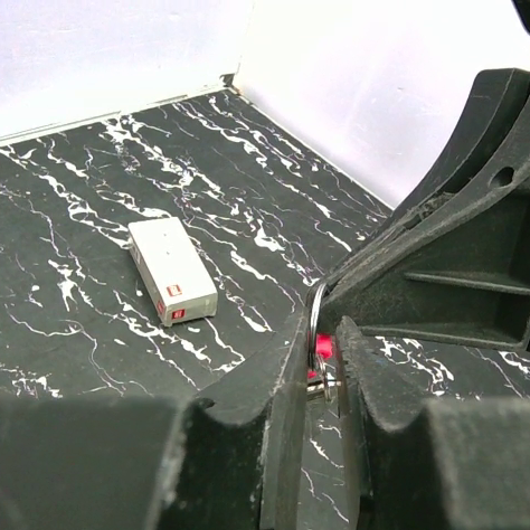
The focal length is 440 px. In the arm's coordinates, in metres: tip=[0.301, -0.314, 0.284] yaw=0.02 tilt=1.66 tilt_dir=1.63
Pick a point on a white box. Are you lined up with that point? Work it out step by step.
White box: at (173, 273)
Spot straight below the gripper: (321, 326)
Gap right in the image ≈ -0.072 m
Gap up in the image ≈ 0.212 m
Image right, in the arm's axes = (cos(yaw), sin(yaw)) = (cos(0.02), sin(0.02)) = (1.000, 0.020)
Image up, in the arm's axes = (-sin(yaw), cos(yaw)) = (-0.020, 1.000)
Move = gap right × image right + gap up × image up = -0.072 × (1.000, 0.020) + 0.212 × (-0.020, 1.000) = (-0.076, 0.211) m
New position = tip + move = (0.301, -0.314) + (-0.076, 0.211) = (0.225, -0.103) m
Distance to move = √((-0.076)² + 0.211²) = 0.224 m
Lined up (within 0.02 m)? 0.224 ≥ 0.02, so no
